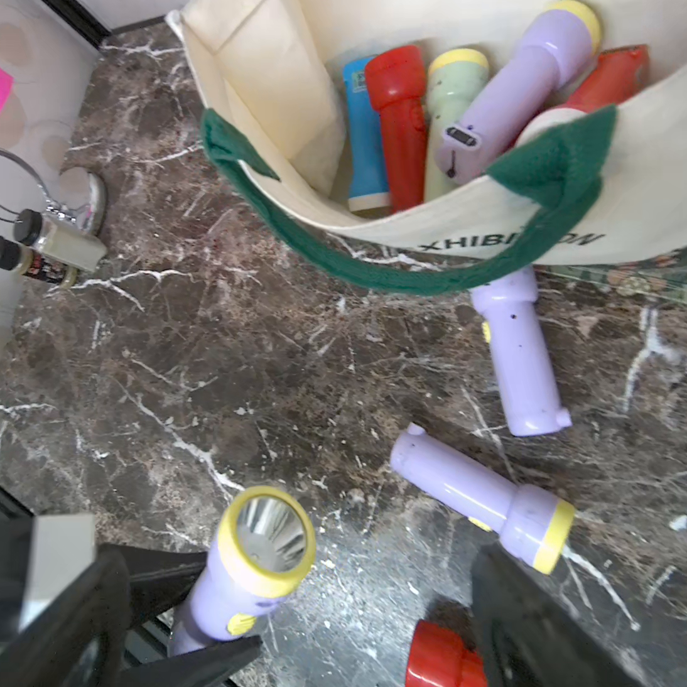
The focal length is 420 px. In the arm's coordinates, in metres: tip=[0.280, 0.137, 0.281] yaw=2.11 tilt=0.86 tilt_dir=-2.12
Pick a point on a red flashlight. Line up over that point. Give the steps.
Red flashlight: at (395, 72)
Spot straight below the gripper: (463, 498)
Gap right in the image ≈ -0.011 m
Gap up in the image ≈ 0.286 m
Image right, in the arm's axes = (cos(yaw), sin(yaw)) = (cos(2.11), sin(2.11)) = (-0.513, 0.858)
Image up, in the arm's axes = (-sin(yaw), cos(yaw)) = (-0.858, -0.513)
Move = gap right × image right + gap up × image up = -0.011 × (-0.513, 0.858) + 0.286 × (-0.858, -0.513) = (-0.240, -0.156) m
Target = tip + move = (0.280, 0.137) + (-0.240, -0.156) = (0.040, -0.019) m
Distance to move = √((-0.240)² + (-0.156)²) = 0.286 m
Already lined up (within 0.02 m)? 0.286 ≥ 0.02, so no
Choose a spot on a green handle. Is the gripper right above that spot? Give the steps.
Green handle: at (549, 169)
Spot straight below the gripper: (463, 498)
Gap right in the image ≈ 0.064 m
Gap up in the image ≈ 0.106 m
Image right, in the arm's axes = (cos(yaw), sin(yaw)) = (cos(2.11), sin(2.11)) = (-0.513, 0.858)
Image up, in the arm's axes = (-sin(yaw), cos(yaw)) = (-0.858, -0.513)
Move = gap right × image right + gap up × image up = 0.064 × (-0.513, 0.858) + 0.106 × (-0.858, -0.513) = (-0.124, 0.001) m
Target = tip + move = (0.280, 0.137) + (-0.124, 0.001) = (0.156, 0.138) m
Distance to move = √((-0.124)² + 0.001²) = 0.124 m
Lined up (within 0.02 m)? 0.124 ≥ 0.02, so no
